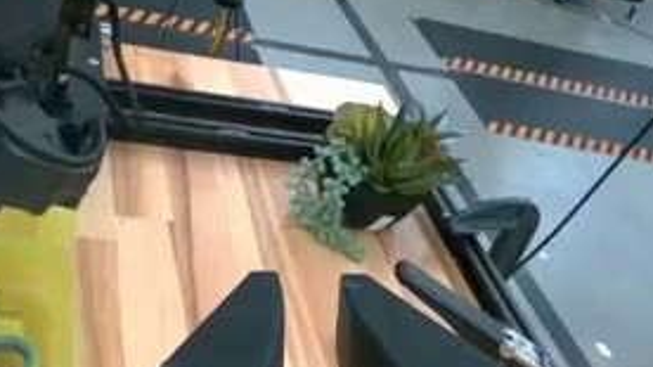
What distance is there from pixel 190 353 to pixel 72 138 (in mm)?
318

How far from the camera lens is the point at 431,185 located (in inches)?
24.86

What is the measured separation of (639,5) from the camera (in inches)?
200.78

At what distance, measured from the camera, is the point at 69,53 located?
16.06 inches

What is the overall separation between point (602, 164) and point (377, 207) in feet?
8.648

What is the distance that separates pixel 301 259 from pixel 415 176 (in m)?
0.112

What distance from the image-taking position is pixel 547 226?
2.564 m

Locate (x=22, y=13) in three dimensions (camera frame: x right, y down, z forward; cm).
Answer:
(-12.4, -6.9, 29.9)

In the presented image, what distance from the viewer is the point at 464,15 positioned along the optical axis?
3980mm

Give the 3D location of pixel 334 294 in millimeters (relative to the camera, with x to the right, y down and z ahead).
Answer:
(4, 85, 593)

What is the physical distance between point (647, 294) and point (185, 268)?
2172 millimetres

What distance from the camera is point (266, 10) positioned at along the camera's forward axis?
3.258m

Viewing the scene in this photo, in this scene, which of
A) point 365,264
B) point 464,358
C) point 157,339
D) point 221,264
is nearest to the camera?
point 464,358

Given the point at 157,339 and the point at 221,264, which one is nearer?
the point at 157,339

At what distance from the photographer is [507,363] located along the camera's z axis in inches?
20.62

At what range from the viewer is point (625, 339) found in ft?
7.285

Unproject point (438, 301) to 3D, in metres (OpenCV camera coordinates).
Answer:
(0.072, 0.078, 0.515)

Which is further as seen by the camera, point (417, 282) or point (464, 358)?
point (417, 282)

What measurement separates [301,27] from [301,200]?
267.6 centimetres

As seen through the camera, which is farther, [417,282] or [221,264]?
[221,264]

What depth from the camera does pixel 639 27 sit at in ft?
15.828

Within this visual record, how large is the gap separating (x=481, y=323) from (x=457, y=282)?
5.29 inches

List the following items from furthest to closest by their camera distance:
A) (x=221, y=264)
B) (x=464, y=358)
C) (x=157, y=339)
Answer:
(x=221, y=264)
(x=157, y=339)
(x=464, y=358)
